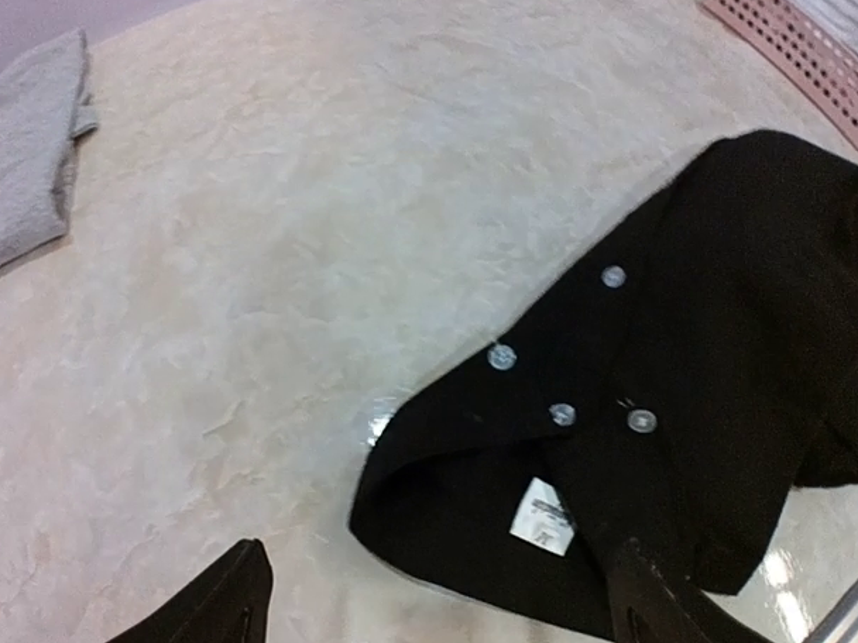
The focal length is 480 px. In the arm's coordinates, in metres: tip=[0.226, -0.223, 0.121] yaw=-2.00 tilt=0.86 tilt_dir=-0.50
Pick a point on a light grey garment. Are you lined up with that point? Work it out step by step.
Light grey garment: at (41, 112)
Going straight down, the gripper lands at: (421, 551)
Offset right in the picture ≈ -0.327 m
Offset up in the picture ≈ 0.286 m
Picture right, in the arm's axes = (cos(yaw), sin(yaw)) = (cos(-2.00), sin(-2.00)) = (-0.416, -0.909)
Picture up, in the arm's axes = (-sin(yaw), cos(yaw)) = (0.909, -0.416)
Move = offset right × picture right + offset up × picture up = -0.327 × (-0.416, -0.909) + 0.286 × (0.909, -0.416) = (0.396, 0.178) m
Goal = tip + move = (0.226, -0.223) + (0.396, 0.178) = (0.622, -0.045) m
Length of the move = √(0.396² + 0.178²) = 0.434 m
Lined up (within 0.02 m)? 0.434 ≥ 0.02, so no
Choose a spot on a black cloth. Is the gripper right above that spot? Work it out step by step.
Black cloth: at (744, 330)
Going straight down, the gripper lands at: (421, 551)
Offset right in the picture ≈ 0.155 m
Offset up in the picture ≈ 0.092 m
Picture right, in the arm's axes = (cos(yaw), sin(yaw)) = (cos(-2.00), sin(-2.00)) = (-0.416, -0.909)
Picture up, in the arm's axes = (-sin(yaw), cos(yaw)) = (0.909, -0.416)
Move = offset right × picture right + offset up × picture up = 0.155 × (-0.416, -0.909) + 0.092 × (0.909, -0.416) = (0.019, -0.179) m
Goal = tip + move = (0.226, -0.223) + (0.019, -0.179) = (0.245, -0.402) m
Length of the move = √(0.019² + (-0.179)²) = 0.180 m
Lined up (within 0.02 m)? 0.180 ≥ 0.02, so no
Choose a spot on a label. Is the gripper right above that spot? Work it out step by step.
Label: at (541, 522)
Going straight down, the gripper lands at: (421, 551)
Offset right in the picture ≈ 0.051 m
Offset up in the picture ≈ 0.011 m
Picture right, in the arm's axes = (cos(yaw), sin(yaw)) = (cos(-2.00), sin(-2.00)) = (-0.416, -0.909)
Picture up, in the arm's axes = (-sin(yaw), cos(yaw)) = (0.909, -0.416)
Move = offset right × picture right + offset up × picture up = 0.051 × (-0.416, -0.909) + 0.011 × (0.909, -0.416) = (-0.011, -0.051) m
Goal = tip + move = (0.226, -0.223) + (-0.011, -0.051) = (0.215, -0.274) m
Length of the move = √((-0.011)² + (-0.051)²) = 0.052 m
Lined up (within 0.02 m)? 0.052 ≥ 0.02, so no
